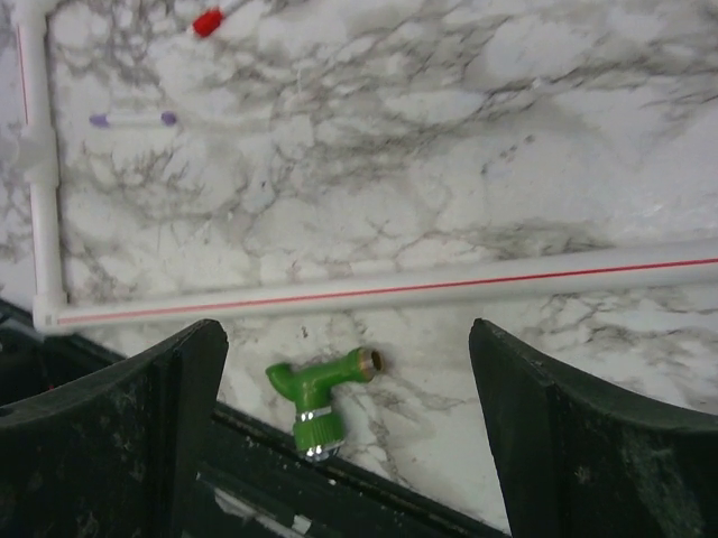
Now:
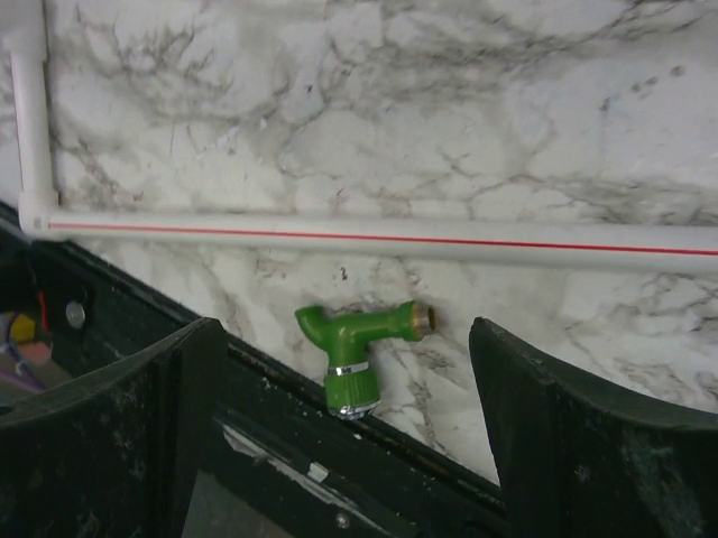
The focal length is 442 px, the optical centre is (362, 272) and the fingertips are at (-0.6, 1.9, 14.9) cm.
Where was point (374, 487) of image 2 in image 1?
[352, 530]
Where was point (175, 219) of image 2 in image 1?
[164, 302]
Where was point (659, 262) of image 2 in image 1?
[550, 286]
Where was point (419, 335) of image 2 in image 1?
[367, 376]
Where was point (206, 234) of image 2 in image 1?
[191, 312]
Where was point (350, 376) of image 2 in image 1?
[313, 420]
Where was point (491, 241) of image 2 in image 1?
[419, 286]
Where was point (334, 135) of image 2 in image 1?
[285, 218]
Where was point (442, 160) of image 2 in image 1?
[370, 227]
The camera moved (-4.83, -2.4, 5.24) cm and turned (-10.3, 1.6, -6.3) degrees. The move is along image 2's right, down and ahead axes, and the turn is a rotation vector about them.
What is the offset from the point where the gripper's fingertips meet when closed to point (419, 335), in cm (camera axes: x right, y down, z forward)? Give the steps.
Same point in image 1: (367, 376)
Lens distortion: small
Corrected for the turn = (367, 376) rotated by (10.3, -1.6, 6.3) degrees = (348, 294)
Parallax in x = 348 - 419 = -71 px
Pixels from centre = 348 - 362 = -14 px
Depth = (focal length * move right - pixels from centre * move ahead) / parallax = (442 * (-4.83) - (-14) * 5.24) / (-71) = (-2134.86 - (-73.36)) / (-71) = -2061.5 / (-71) = 29.0 cm
Right of the camera = (x - centre x) * depth / focal length = (419 - 362) * 29.0 / 442 = 3.7 cm
Down from the camera = (y - centre y) * depth / focal length = (335 - 272) * 29.0 / 442 = 4.1 cm
From the fingertips = (right, down, depth) - fingertips = (3.7, 4.1, 29.0) - (-0.6, 1.9, 14.9) = (4.3, 2.2, 14.1) cm
Would the fingertips close on that exact spot? no
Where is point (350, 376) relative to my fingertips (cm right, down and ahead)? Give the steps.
Same point in image 1: (313, 420)
Lens distortion: small
Corrected for the turn = (313, 420) rotated by (10.3, -1.6, 6.3) degrees = (292, 330)
Parallax in x = 292 - 350 = -58 px
Pixels from centre = 292 - 362 = -70 px
Depth = (focal length * move right - pixels from centre * move ahead) / parallax = (442 * (-4.83) - (-70) * 5.24) / (-58) = (-2134.86 - (-366.8)) / (-58) = -1768.06 / (-58) = 30.5 cm
Right of the camera = (x - centre x) * depth / focal length = (350 - 362) * 30.5 / 442 = -0.8 cm
Down from the camera = (y - centre y) * depth / focal length = (376 - 272) * 30.5 / 442 = 7.2 cm
From the fingertips = (right, down, depth) - fingertips = (-0.8, 7.2, 30.5) - (-0.6, 1.9, 14.9) = (-0.2, 5.3, 15.6) cm
Would the fingertips close on that exact spot? no
